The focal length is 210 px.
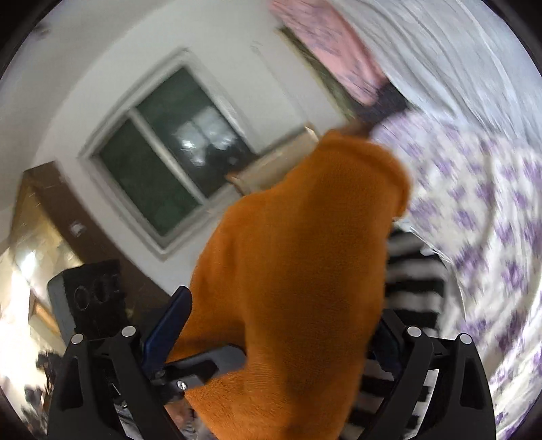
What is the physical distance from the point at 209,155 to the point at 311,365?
147.2 centimetres

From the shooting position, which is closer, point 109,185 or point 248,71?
point 248,71

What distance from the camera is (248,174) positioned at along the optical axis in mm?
1312

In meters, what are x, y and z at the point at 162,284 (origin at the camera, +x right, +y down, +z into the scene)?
(-0.998, 0.488, 1.653)

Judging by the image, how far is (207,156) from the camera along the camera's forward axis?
135.1cm

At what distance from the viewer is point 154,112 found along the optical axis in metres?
1.13

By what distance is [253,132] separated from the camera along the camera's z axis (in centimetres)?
125.4

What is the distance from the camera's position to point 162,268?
1.60m

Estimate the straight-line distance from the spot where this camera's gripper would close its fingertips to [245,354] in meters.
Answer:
0.05

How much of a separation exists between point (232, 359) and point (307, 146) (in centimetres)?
133.3

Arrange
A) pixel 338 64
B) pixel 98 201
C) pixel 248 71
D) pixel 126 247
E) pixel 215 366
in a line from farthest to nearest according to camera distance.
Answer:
pixel 126 247 > pixel 98 201 > pixel 248 71 > pixel 338 64 > pixel 215 366

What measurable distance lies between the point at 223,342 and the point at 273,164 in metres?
1.30

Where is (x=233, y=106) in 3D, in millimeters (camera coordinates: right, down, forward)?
(-249, -796, 1160)

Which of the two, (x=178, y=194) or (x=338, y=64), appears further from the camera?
(x=178, y=194)

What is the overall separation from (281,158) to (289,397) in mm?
1331

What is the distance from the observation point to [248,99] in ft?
3.73

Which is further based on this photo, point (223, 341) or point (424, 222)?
point (424, 222)

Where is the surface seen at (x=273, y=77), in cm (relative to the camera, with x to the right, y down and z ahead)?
(0.4, -96.8, 105.8)

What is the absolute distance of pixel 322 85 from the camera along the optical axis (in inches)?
43.12

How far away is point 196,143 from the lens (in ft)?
4.25

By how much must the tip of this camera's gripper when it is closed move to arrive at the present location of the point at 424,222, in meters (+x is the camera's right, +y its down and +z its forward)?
(0.277, -0.050, 0.177)

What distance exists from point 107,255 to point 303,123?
1.78m

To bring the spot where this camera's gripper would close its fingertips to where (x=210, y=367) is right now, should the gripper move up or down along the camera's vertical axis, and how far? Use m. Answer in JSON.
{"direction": "down", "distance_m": 0.040}

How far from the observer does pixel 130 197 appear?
4.512 feet

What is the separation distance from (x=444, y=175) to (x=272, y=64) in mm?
1209

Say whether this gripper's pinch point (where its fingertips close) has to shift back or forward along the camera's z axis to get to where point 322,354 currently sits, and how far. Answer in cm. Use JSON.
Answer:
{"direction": "back", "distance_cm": 5.1}

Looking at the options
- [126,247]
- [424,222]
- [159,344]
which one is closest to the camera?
[159,344]
